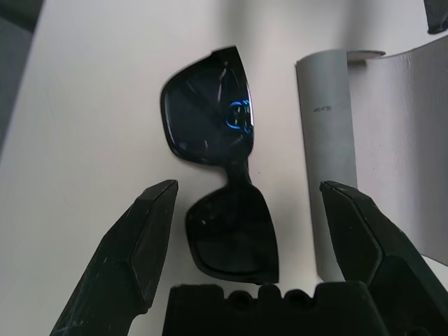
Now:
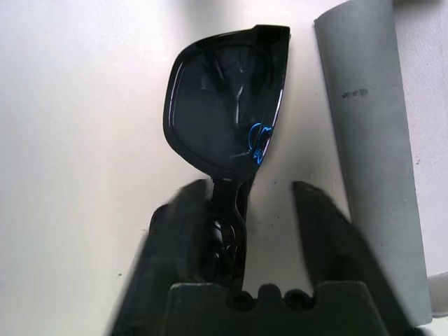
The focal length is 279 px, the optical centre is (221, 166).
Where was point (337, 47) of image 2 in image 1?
[311, 79]
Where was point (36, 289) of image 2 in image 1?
[23, 255]
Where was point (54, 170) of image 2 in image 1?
[77, 135]
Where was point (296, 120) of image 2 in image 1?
[278, 125]
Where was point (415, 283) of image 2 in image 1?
hidden
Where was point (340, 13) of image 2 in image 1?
[313, 57]
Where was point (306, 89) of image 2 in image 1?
[287, 105]
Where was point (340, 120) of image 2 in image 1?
[309, 129]
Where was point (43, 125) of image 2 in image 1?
[78, 93]
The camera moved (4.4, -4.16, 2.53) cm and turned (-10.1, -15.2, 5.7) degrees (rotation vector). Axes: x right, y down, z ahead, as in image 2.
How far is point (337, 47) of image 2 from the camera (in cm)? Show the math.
Match in image 1: (311, 79)
Lens distortion: small
Without the rotation = (311, 79) rotated by (10.1, 15.2, -5.7) degrees = (401, -11)
Parallax in x = 401 - 337 = 64 px
Pixels from centre = 401 - 221 = 180 px
Depth = (focal length × move right - pixels from centre × move ahead) / parallax = (279 × 4.4 - 180 × 2.53) / 64 = (1227.6 - 455.4) / 64 = 772.2 / 64 = 12.1 cm
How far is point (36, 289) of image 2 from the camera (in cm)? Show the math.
Match in image 1: (23, 255)
Lens distortion: small
Without the rotation = (23, 255) rotated by (10.1, 15.2, -5.7) degrees = (129, 208)
Parallax in x = 129 - 36 = 93 px
Pixels from centre = 129 - 221 = -92 px
Depth = (focal length × move right - pixels from centre × move ahead) / parallax = (279 × 4.4 - (-92) × 2.53) / 93 = (1227.6 - (-232.76)) / 93 = 1460.36 / 93 = 15.7 cm
